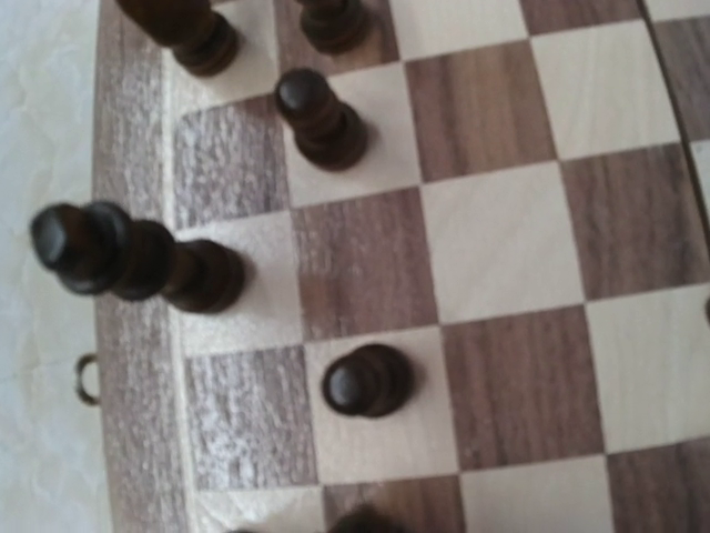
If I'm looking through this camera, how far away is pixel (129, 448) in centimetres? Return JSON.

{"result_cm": 13}

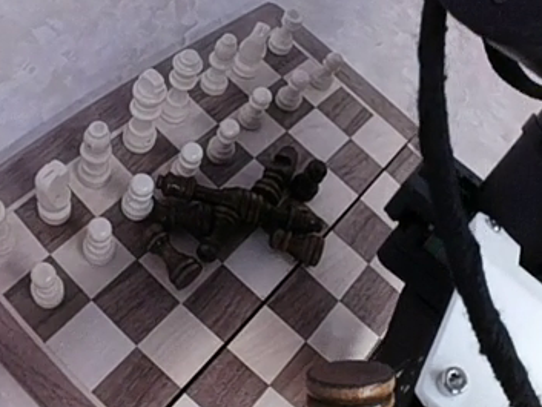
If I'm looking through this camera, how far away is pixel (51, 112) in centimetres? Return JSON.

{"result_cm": 31}

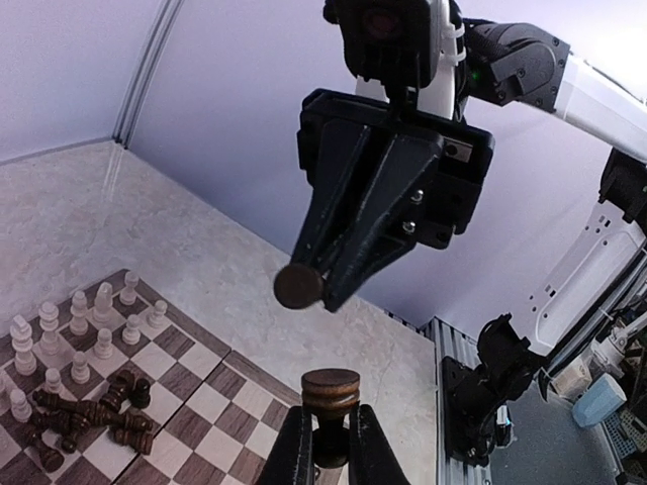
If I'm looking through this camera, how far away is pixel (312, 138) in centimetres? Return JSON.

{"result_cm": 16}

